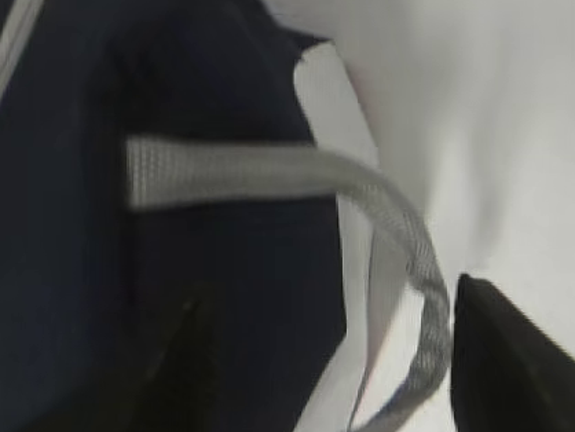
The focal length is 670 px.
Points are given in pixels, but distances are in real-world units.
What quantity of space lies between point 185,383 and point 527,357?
0.049 meters

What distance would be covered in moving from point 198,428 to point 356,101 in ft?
0.878

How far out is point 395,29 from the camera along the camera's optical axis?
352mm

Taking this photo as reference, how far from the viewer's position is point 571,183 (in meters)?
0.325

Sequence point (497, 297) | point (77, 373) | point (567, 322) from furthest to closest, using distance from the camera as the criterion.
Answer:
point (567, 322) > point (77, 373) > point (497, 297)

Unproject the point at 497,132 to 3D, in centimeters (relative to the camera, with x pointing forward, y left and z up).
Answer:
(33.6, -10.7, 4.2)

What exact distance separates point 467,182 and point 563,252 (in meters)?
0.059

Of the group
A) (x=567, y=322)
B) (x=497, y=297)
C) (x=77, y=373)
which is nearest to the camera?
(x=497, y=297)

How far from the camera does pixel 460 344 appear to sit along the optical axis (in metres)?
0.112

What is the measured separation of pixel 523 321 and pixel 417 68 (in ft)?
0.885

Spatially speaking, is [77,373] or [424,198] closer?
[77,373]

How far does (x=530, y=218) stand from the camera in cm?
33.3

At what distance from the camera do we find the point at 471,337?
105 mm

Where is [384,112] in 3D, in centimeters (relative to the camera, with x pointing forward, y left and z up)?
(35.7, -5.2, 5.6)

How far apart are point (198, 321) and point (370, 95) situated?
10.69 inches

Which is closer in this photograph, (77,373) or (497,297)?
(497,297)

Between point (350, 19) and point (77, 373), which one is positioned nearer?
point (77, 373)

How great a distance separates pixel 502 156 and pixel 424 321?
95mm

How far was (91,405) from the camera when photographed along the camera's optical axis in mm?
83

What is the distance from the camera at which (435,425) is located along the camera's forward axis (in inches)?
14.08

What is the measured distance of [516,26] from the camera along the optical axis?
1.080 ft

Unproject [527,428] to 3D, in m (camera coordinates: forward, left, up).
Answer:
(0.082, -0.029, -0.026)

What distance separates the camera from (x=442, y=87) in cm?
34.5
